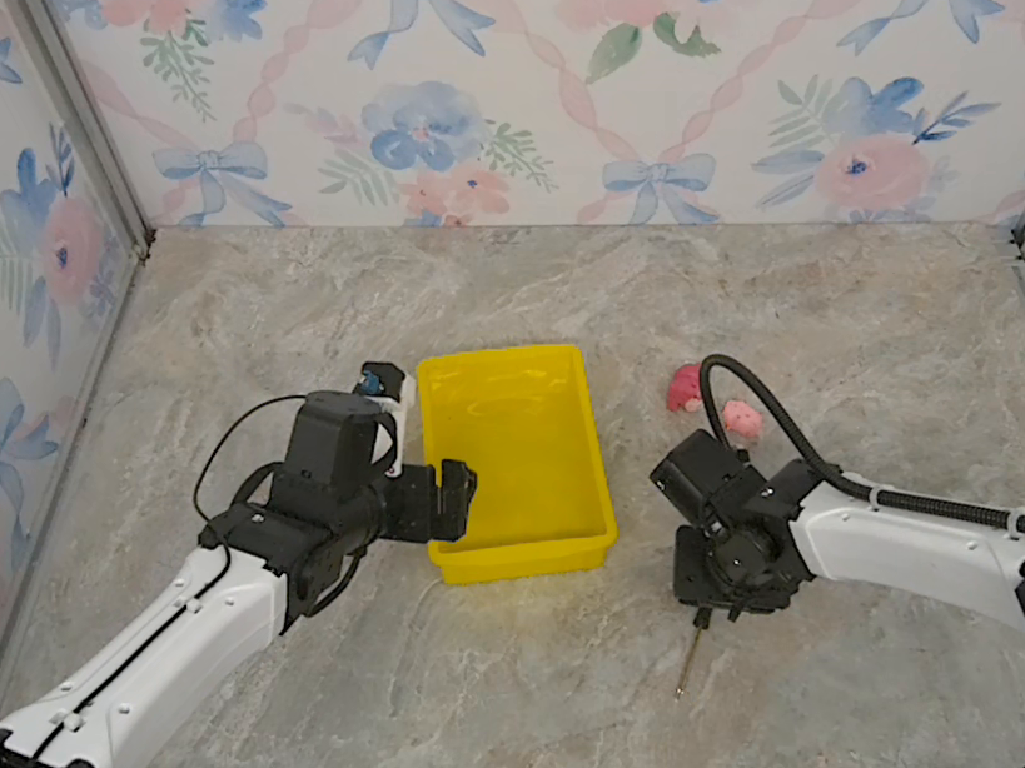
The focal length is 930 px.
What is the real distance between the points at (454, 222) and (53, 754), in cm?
89.1
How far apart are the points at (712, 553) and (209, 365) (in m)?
0.629
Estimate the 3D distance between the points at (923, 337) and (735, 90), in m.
0.372
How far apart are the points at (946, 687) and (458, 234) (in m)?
0.757
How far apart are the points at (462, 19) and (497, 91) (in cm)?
10.1
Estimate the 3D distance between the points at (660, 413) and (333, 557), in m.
0.501
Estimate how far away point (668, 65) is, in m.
1.066
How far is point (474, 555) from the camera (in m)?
0.882
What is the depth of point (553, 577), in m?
0.928
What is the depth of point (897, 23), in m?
1.027
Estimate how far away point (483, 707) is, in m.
0.854
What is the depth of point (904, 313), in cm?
114.6
